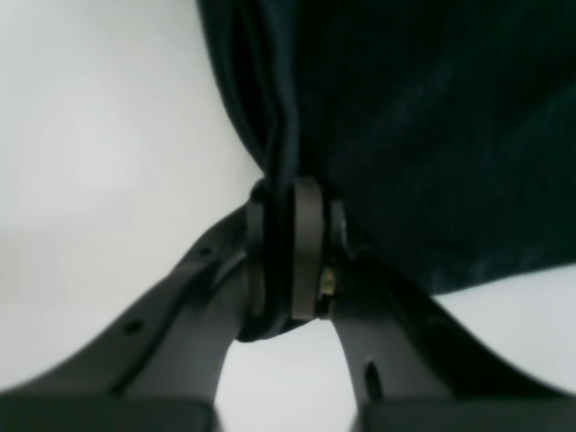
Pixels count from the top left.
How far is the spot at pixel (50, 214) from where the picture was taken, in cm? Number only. 12.9
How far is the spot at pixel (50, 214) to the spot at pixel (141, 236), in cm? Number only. 3.6
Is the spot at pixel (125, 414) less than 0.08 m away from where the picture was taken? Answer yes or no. yes
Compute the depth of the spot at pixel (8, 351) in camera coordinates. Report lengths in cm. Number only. 14.1
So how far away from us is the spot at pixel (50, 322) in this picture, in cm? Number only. 13.8
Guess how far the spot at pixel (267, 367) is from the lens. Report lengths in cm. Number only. 14.4
